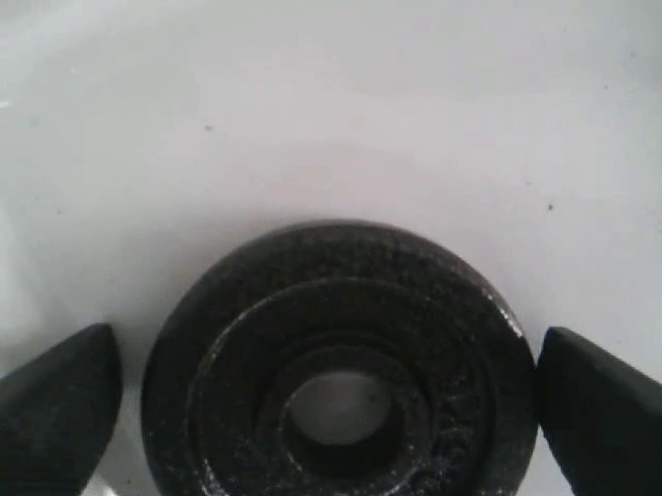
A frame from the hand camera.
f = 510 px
The vector from point column 350, row 366 to the plate seen at column 341, row 383 has a length of 0.016 m.
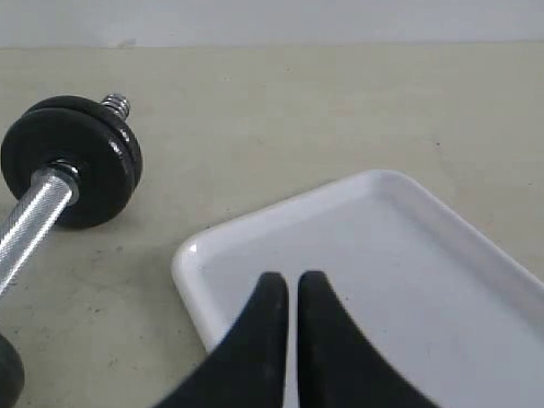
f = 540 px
The vector from point column 93, row 219 to the short chrome steel dumbbell bar seen at column 12, row 242 has a length of 0.076 m.
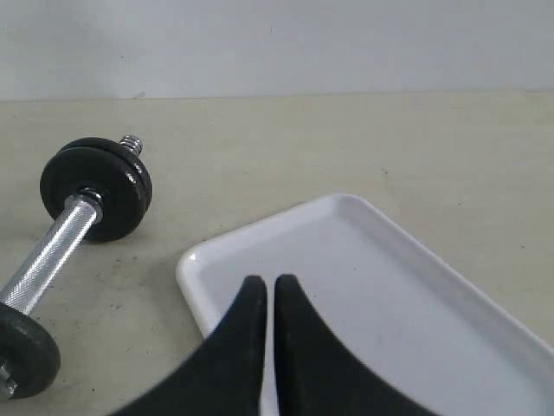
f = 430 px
The vector from the tray seen at column 372, row 287 to point column 228, row 217 has a length of 0.154 m.
